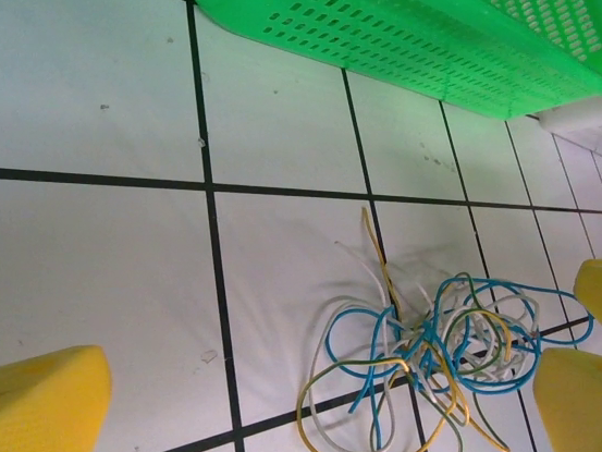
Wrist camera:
Question: Aligning with the green basket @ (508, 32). Lateral correction? Vertical correction?
Answer: Correction is 8.6cm right and 5.9cm up.

Question: What's the forward offset of the green basket from the fingertips along the tool axis?
Answer: Roughly 14.1cm.

